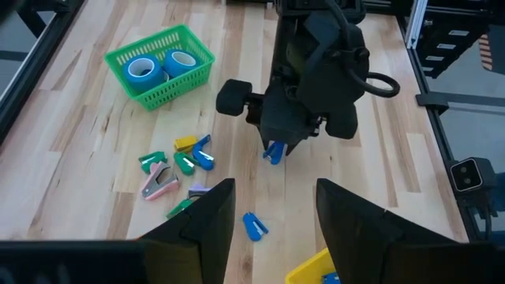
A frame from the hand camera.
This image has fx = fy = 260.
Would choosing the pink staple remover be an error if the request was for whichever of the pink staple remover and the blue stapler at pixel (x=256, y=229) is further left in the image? no
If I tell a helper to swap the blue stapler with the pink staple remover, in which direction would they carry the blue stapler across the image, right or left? left
